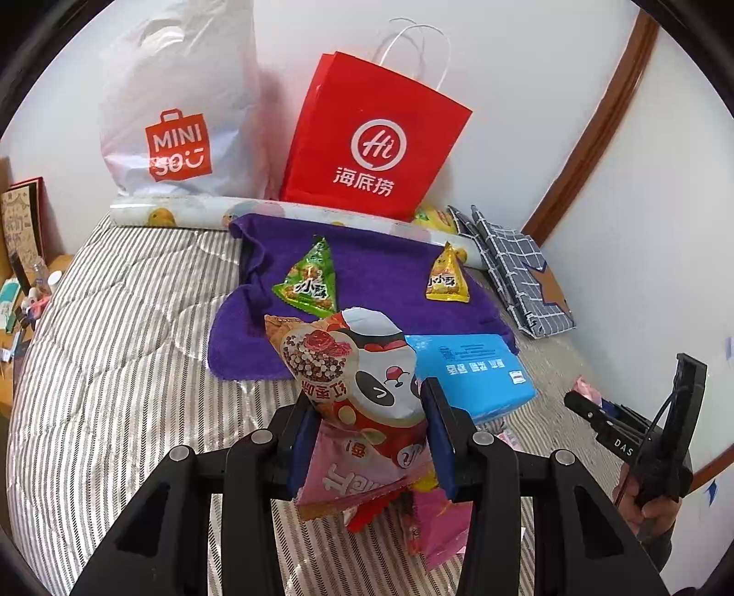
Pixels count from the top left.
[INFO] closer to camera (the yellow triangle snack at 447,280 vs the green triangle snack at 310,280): The green triangle snack.
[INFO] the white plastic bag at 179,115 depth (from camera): 207 mm.
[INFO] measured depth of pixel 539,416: 312 mm.
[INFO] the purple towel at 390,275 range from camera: 398 mm.
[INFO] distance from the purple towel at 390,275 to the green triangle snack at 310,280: 151 mm.
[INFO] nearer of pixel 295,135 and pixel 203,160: Pixel 203,160.
